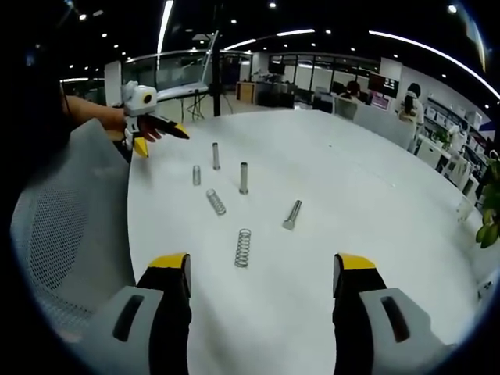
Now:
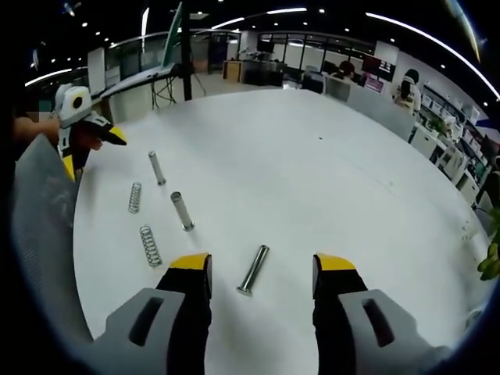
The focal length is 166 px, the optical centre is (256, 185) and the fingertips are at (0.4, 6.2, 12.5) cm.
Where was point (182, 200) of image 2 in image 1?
[246, 169]
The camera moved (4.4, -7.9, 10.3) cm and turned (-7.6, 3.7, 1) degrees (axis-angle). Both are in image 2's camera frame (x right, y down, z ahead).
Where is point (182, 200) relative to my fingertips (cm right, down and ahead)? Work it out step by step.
In image 1: (246, 169)
Lens distortion: small
With the camera's turn undone = (246, 169) rotated by (7.6, -3.7, -1) degrees = (234, 146)
Shift in y = 146 - 200 = -54 px
Pixels from centre = 146 - 185 = -39 px
Depth = (focal length × move down - pixels from centre × move ahead) / shift = (166 × (-7.9) - (-39) × 10.3) / (-54) = (-1311.4 - (-401.7)) / (-54) = -909.7 / (-54) = 16.8 cm
Right of the camera ≈ -8.0 cm
Down from the camera ≈ 1.6 cm
Offset = (right, down, depth) - fingertips = (-8.0, 1.6, 16.8) - (0.4, 6.2, 12.5) = (-8.4, -4.6, 4.3) cm
Between the fingers? no
